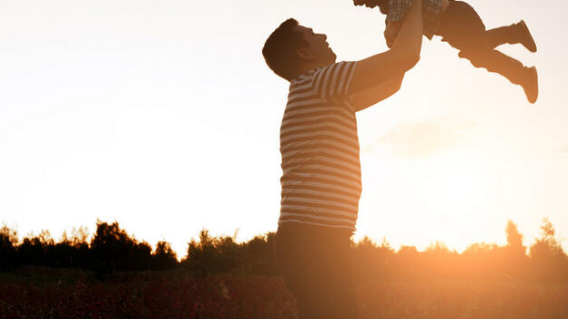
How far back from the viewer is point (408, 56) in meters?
2.45

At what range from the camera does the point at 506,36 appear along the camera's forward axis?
4.91 metres

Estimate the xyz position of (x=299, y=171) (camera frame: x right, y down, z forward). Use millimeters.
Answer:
(81, 59, 2731)

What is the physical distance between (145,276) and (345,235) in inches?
447

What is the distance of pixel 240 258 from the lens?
675 inches

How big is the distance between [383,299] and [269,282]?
8.09 ft

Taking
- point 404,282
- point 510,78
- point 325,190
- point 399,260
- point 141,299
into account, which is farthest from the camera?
point 399,260

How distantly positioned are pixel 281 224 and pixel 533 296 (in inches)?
424

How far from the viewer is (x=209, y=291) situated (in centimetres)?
1001

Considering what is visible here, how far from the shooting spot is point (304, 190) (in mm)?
2656

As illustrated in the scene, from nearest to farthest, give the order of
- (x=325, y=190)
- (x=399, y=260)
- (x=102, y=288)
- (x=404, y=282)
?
(x=325, y=190) → (x=102, y=288) → (x=404, y=282) → (x=399, y=260)

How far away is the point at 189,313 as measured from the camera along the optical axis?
7235mm

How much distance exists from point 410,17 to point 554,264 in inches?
966

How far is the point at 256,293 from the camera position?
10194mm

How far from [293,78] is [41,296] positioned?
7394 millimetres

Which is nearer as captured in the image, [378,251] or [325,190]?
[325,190]

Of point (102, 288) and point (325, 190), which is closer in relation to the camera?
point (325, 190)

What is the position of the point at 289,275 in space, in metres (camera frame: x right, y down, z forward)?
(0.03, 0.57, 2.76)

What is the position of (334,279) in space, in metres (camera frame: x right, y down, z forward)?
(0.24, 0.55, 2.58)

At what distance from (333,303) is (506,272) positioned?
2181 cm

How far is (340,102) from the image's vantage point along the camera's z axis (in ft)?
8.92

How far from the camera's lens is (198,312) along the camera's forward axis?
7317 mm
